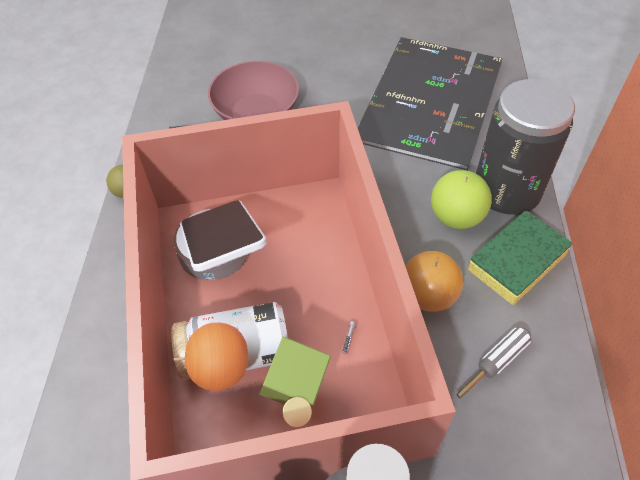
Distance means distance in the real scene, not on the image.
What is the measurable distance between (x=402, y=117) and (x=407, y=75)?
9.1 centimetres

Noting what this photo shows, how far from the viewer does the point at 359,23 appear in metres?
1.000

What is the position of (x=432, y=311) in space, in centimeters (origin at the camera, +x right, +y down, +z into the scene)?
(12.2, 7.8, 66.5)

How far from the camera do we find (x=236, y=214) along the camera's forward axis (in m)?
0.675

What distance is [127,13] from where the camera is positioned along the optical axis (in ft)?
6.770

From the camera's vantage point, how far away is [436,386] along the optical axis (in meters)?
0.509

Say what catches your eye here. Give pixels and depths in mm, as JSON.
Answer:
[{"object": "block", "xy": [295, 372], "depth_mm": 551}, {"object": "bowl", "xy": [252, 90], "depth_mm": 897}]

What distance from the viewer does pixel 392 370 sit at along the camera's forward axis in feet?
2.108

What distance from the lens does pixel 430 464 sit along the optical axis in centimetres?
58.9

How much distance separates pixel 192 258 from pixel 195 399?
0.150m

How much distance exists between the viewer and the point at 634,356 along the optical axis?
1150mm

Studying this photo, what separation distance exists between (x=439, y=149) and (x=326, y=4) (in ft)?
1.244

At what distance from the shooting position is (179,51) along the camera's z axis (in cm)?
96.6

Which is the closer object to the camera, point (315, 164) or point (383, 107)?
point (315, 164)

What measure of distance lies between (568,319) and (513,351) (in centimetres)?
9.0

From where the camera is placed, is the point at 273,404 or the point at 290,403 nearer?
the point at 290,403

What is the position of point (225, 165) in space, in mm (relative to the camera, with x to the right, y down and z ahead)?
(-114, -90, 740)
